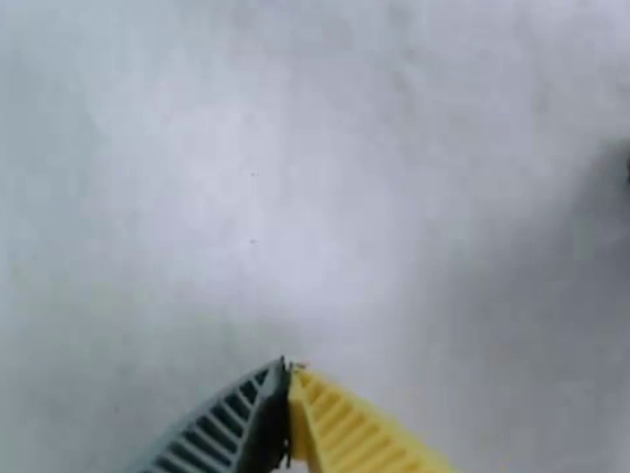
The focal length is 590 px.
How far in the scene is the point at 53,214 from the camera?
0.16m

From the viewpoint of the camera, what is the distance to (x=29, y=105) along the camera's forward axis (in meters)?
0.16

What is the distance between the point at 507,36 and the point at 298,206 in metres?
0.07

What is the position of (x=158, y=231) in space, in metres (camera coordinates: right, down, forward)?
(-0.040, -0.001, 0.153)

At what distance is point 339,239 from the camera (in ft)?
0.49

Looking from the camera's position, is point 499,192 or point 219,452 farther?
point 499,192

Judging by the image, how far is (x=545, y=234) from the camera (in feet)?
0.48

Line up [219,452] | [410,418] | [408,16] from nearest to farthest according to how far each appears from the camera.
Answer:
[219,452] → [410,418] → [408,16]

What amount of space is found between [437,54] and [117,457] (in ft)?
0.43

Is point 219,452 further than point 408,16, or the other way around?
point 408,16

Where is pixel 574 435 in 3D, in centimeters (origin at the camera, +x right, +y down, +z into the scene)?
(5.9, 4.6, 13.4)

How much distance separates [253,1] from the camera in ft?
0.55

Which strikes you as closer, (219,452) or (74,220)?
(219,452)

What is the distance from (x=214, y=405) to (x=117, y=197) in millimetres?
71

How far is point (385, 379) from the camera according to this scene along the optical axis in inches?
5.51

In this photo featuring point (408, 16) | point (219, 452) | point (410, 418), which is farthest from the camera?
point (408, 16)

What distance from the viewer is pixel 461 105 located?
6.10 inches

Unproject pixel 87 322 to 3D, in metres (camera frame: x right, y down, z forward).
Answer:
(-0.057, 0.022, 0.149)

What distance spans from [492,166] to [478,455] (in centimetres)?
7.0

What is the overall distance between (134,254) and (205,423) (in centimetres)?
6.1

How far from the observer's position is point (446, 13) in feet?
0.53

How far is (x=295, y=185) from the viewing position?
6.04 inches

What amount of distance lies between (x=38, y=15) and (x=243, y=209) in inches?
3.26
